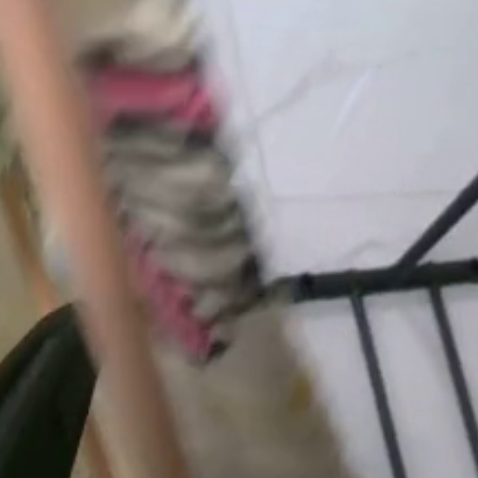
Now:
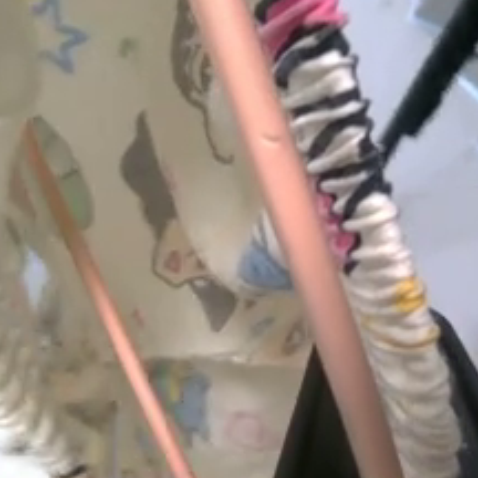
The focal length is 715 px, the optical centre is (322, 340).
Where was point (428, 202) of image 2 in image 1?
out of view
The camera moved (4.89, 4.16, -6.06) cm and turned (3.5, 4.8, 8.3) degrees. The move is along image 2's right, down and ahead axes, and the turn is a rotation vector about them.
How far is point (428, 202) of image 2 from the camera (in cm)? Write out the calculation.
Same point in image 1: out of view, so can't triangulate
Depth ≈ 145.8 cm
